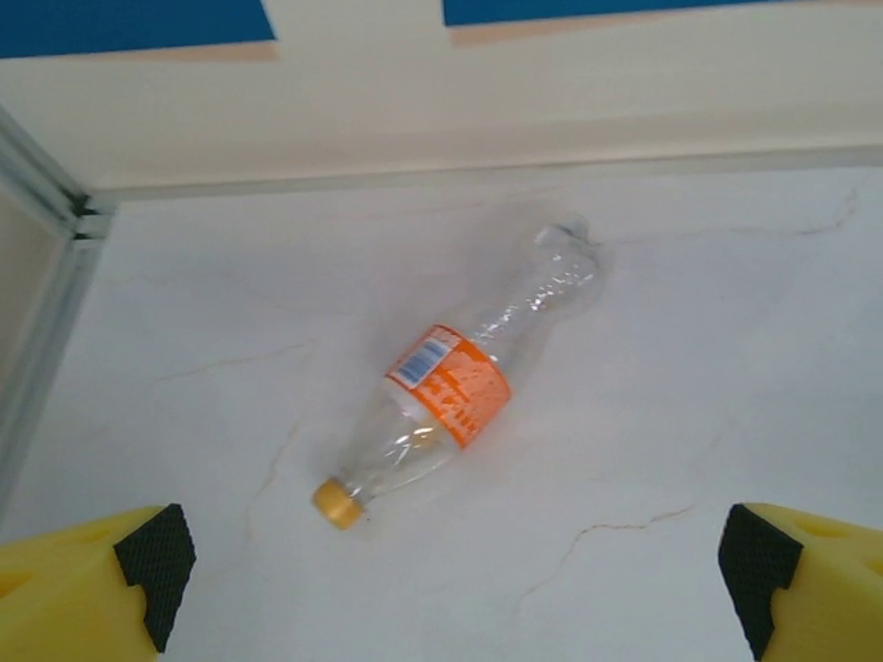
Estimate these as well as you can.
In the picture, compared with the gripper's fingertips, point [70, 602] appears lower.
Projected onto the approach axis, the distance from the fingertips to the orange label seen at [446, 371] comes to 21.3 centimeters.
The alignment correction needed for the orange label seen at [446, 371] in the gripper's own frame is 0.1 centimeters to the left and 9.1 centimeters down.
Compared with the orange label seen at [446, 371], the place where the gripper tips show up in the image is lower.
